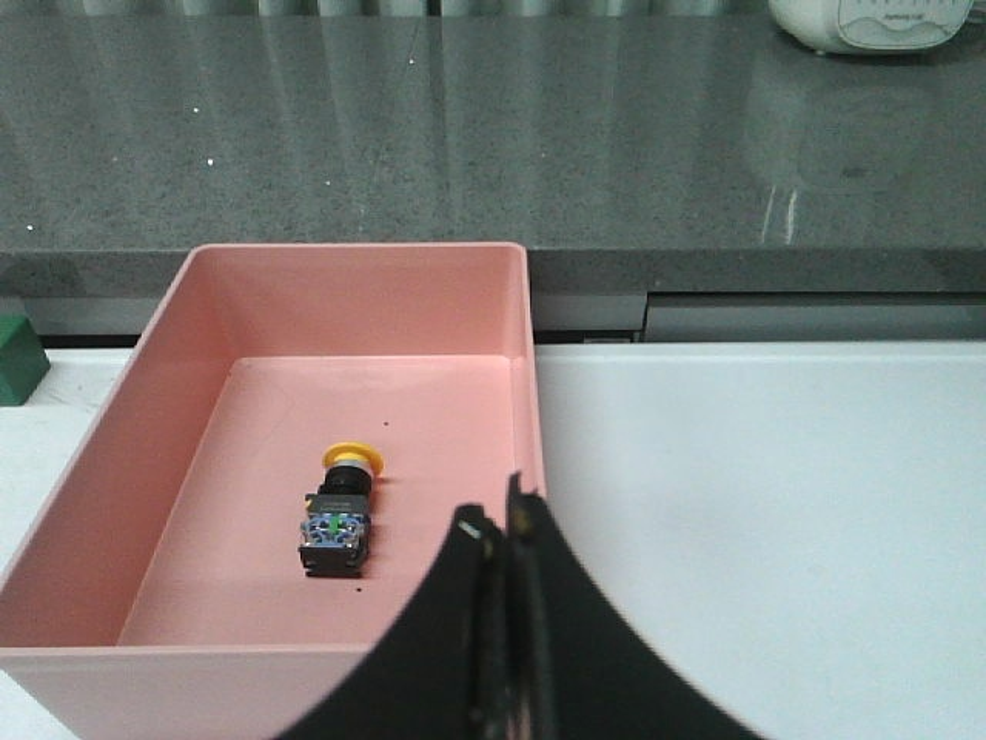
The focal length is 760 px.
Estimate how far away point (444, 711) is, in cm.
6.5
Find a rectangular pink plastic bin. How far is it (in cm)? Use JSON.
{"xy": [162, 615], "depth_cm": 42.3}
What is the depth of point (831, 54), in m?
0.901
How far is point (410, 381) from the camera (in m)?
0.578
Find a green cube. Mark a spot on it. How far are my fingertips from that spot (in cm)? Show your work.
Where the fingertips would meet: pixel (507, 560), depth ≈ 11.7 cm
Green cube: pixel (25, 363), depth ≈ 56.7 cm
Forward = object depth − fingertip depth = 56.7 − 11.7 = 45.0 cm
Right of the fingertips ≈ -34.6 cm
Down from the fingertips ≈ -2.4 cm
Straight-line distance = √(forward² + right² + down²) = √(45.0² + (-34.6)² + (-2.4)²) = 56.8 cm
